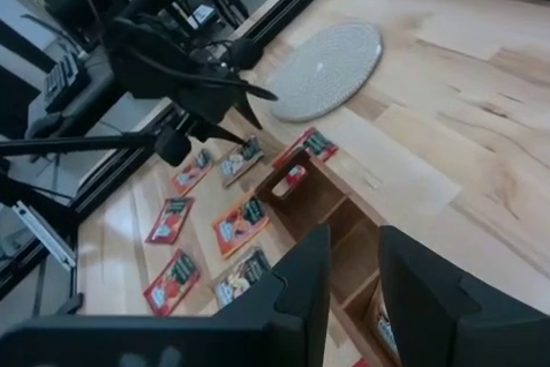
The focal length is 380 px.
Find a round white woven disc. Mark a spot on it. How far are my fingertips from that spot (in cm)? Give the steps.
Where the fingertips would meet: at (355, 237), depth ≈ 10.9 cm
Round white woven disc: at (325, 70), depth ≈ 54.7 cm
Ahead = object depth - fingertip depth = 54.7 - 10.9 = 43.8 cm
Right of the fingertips ≈ -0.1 cm
Down from the fingertips ≈ -16.8 cm
Total distance = sqrt(ahead^2 + right^2 + down^2) = sqrt(43.8^2 + (-0.1)^2 + (-16.8)^2) = 46.9 cm
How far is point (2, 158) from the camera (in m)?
0.622
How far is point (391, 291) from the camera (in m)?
0.091
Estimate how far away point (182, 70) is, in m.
0.402
